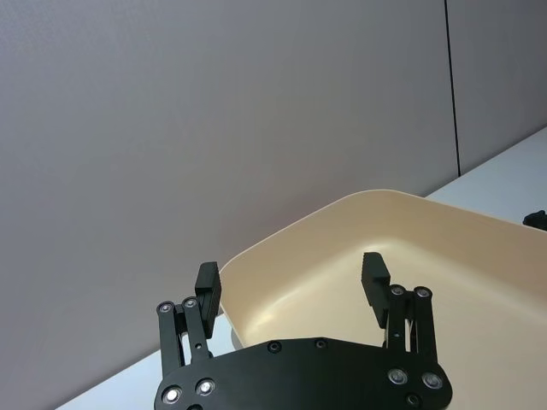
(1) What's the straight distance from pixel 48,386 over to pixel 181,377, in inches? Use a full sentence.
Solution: The actual distance between pixel 48,386 and pixel 181,377 is close to 12.8 in.
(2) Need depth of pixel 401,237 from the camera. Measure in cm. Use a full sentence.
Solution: Looking through the camera, pixel 401,237 is about 41.7 cm away.
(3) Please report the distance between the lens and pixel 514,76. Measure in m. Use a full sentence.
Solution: Pixel 514,76 has a depth from the camera of 0.576 m.
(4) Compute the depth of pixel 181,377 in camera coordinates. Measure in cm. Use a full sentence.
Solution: Pixel 181,377 has a depth from the camera of 11.5 cm.
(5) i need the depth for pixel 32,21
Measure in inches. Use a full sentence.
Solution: The estimated depth of pixel 32,21 from the camera is 10.4 in.
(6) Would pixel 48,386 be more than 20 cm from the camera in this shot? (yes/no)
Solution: Yes.
